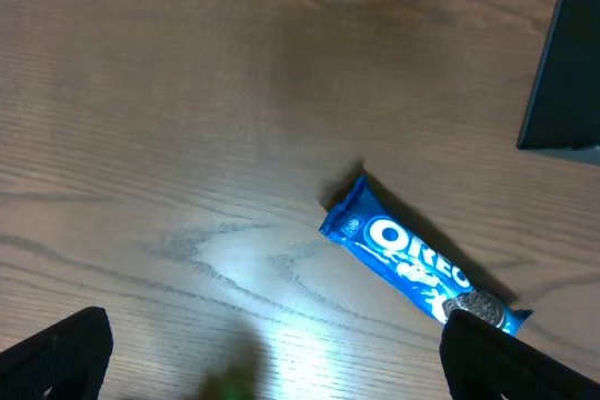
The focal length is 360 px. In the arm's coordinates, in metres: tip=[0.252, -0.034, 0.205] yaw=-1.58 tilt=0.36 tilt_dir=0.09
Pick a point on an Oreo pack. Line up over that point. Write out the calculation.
Oreo pack: pixel (360, 226)
Where the gripper would land: (280, 214)
Error right in the picture: about 0.061 m
Error up in the picture: about -0.001 m
Picture right, in the arm's axes = (cos(yaw), sin(yaw)) = (cos(-1.58), sin(-1.58)) = (-0.009, -1.000)
Picture up, in the arm's axes = (-sin(yaw), cos(yaw)) = (1.000, -0.009)
Move = error right * picture right + error up * picture up = 0.061 * (-0.009, -1.000) + (-0.001) * (1.000, -0.009) = (-0.002, -0.061) m
Target = tip + move = (0.252, -0.034) + (-0.002, -0.061) = (0.250, -0.095) m
Distance to move = sqrt((-0.002)^2 + (-0.061)^2) = 0.061 m
Already lined up (within 0.02 m)? 0.061 >= 0.02, so no
